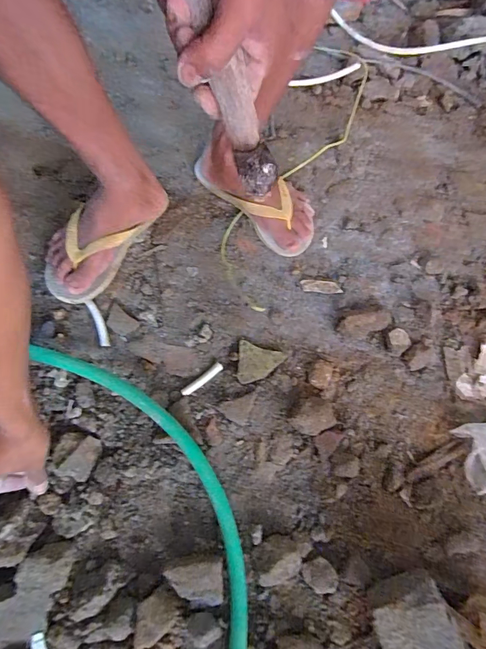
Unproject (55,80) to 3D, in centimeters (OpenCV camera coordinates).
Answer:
(-18.3, -23.7, 37.9)

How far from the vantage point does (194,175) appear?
688mm

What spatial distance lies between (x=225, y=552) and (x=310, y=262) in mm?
425

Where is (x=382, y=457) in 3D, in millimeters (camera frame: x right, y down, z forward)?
(188, 179, 524)

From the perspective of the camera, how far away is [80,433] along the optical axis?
499 millimetres

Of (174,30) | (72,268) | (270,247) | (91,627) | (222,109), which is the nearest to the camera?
(174,30)

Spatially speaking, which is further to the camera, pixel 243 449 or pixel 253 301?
pixel 253 301

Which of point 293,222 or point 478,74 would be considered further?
point 478,74

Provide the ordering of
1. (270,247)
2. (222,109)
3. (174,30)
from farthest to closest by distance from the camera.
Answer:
(270,247) → (222,109) → (174,30)

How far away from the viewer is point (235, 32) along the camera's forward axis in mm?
224

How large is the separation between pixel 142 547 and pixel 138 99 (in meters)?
0.780

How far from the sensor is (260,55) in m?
0.257

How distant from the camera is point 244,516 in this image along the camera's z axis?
483mm

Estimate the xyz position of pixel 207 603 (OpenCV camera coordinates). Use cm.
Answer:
(-4.0, 31.1, 43.4)

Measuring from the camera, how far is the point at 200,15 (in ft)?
0.780

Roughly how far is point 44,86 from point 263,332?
38.7 cm

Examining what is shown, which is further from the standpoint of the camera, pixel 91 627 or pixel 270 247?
pixel 270 247

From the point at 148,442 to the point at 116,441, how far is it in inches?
1.67

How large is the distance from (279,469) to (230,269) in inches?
11.80

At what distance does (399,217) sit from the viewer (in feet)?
2.133

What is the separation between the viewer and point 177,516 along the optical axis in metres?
0.484

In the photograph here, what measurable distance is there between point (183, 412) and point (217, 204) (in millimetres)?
351

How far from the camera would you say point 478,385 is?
561 millimetres
